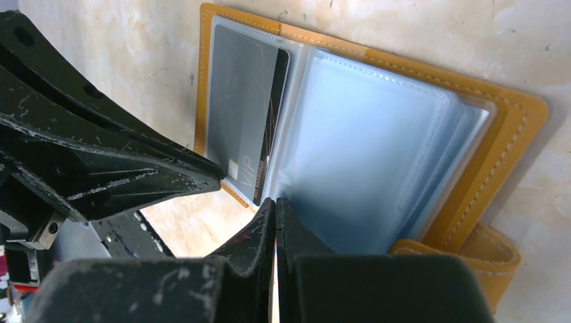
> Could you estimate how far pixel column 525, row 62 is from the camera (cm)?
8.2 centimeters, roughly.
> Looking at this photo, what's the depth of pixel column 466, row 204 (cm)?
Roughly 9.6 centimeters from the viewpoint.
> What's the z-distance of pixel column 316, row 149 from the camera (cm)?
Around 12.5 centimeters.
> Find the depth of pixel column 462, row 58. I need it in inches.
Pixel column 462, row 58 sits about 3.6 inches away.
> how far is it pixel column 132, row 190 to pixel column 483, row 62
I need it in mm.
Close to 179 millimeters.
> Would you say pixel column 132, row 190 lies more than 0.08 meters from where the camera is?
Yes
